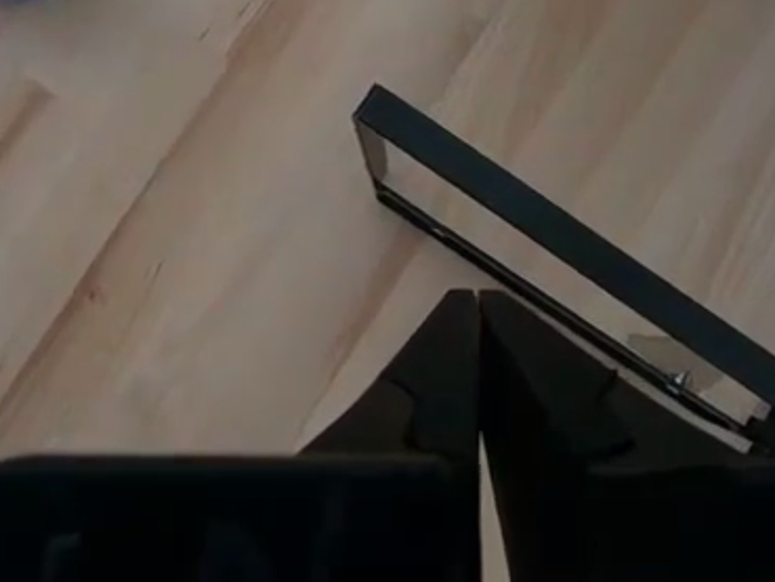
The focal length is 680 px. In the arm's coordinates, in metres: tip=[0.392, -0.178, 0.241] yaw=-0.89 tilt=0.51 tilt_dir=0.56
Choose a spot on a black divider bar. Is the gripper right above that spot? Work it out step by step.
Black divider bar: pixel (578, 236)
Going straight down, the gripper lands at: (403, 322)
Error right in the image ≈ 0.035 m
Error up in the image ≈ 0.023 m
Image right, in the arm's axes = (cos(yaw), sin(yaw)) = (cos(-0.89), sin(-0.89)) = (0.629, -0.777)
Image up, in the arm's axes = (-sin(yaw), cos(yaw)) = (0.777, 0.629)
Move = error right × image right + error up × image up = 0.035 × (0.629, -0.777) + 0.023 × (0.777, 0.629) = (0.040, -0.013) m
New position = tip + move = (0.392, -0.178) + (0.040, -0.013) = (0.432, -0.191) m
Length of the move = √(0.040² + (-0.013)²) = 0.042 m
Lined up (within 0.02 m)? 0.042 ≥ 0.02, so no
